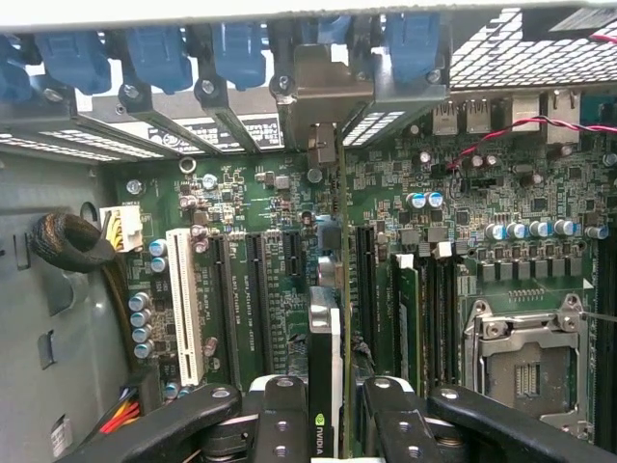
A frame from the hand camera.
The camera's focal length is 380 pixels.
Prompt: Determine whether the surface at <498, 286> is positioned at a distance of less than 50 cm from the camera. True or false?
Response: true

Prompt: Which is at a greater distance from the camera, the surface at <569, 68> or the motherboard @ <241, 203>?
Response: the motherboard @ <241, 203>

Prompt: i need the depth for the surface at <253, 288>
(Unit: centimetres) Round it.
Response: 21 cm

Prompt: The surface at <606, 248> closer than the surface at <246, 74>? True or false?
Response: false

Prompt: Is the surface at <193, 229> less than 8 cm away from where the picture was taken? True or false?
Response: false

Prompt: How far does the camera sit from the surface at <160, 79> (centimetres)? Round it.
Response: 9 cm

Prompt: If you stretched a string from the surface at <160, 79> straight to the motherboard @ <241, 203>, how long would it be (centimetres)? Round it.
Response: 12 cm

